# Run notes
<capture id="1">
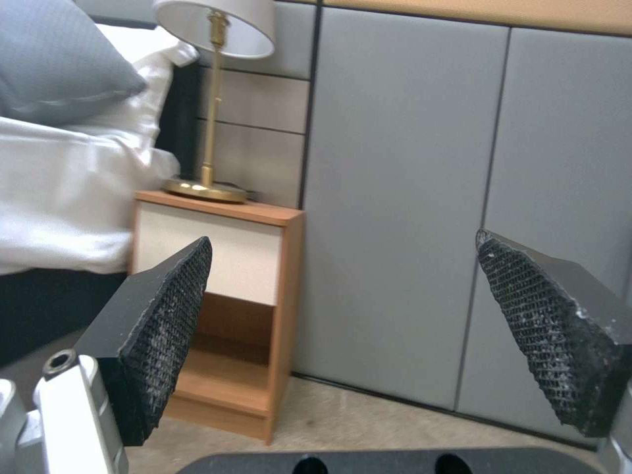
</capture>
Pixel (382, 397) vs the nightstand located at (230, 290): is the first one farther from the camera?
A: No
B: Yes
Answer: B: Yes
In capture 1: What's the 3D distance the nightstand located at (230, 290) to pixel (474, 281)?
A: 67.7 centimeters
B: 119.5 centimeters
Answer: A: 67.7 centimeters
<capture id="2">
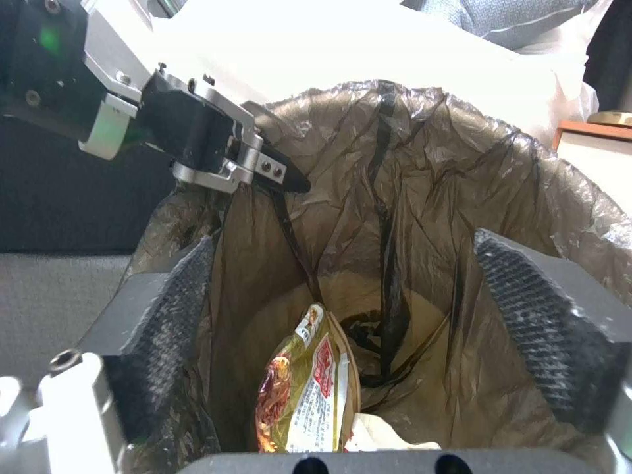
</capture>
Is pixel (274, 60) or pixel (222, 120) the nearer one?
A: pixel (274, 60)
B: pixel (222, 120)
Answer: B: pixel (222, 120)
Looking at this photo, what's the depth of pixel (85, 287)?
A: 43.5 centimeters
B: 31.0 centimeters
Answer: A: 43.5 centimeters
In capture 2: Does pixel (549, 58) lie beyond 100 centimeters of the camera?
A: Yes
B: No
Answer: B: No
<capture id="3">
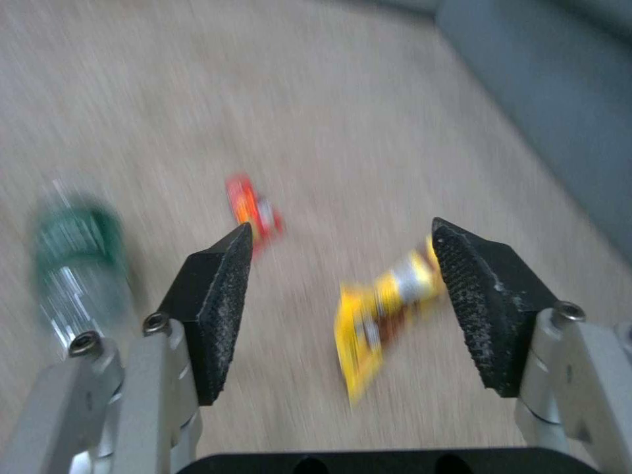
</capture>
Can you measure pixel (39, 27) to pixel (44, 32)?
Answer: 0.9 centimeters
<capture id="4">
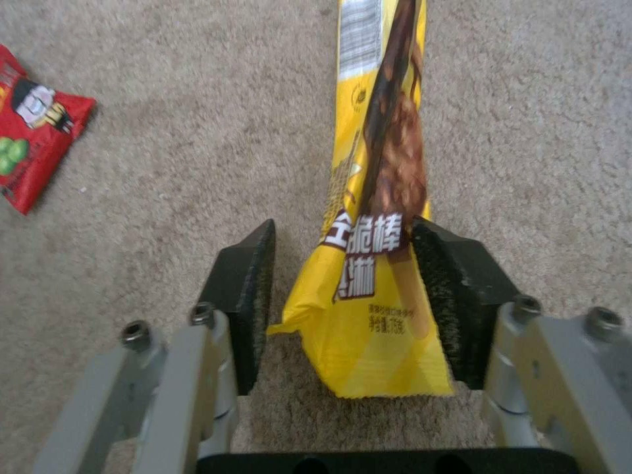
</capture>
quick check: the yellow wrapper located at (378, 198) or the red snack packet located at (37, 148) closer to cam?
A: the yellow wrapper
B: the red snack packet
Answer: A: the yellow wrapper
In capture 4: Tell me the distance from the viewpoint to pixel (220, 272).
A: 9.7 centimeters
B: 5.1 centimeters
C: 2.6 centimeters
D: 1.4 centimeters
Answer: A: 9.7 centimeters
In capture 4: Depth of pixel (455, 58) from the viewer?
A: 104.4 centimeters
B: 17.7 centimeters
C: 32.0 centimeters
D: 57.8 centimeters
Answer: B: 17.7 centimeters
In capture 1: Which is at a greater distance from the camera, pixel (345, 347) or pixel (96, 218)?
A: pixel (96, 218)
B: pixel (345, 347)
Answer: B: pixel (345, 347)
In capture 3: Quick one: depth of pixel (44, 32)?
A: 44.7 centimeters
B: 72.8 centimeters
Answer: A: 44.7 centimeters
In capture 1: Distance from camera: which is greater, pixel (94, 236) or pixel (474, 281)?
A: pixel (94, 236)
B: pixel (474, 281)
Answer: B: pixel (474, 281)
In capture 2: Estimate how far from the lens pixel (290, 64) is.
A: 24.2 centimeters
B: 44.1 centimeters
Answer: B: 44.1 centimeters
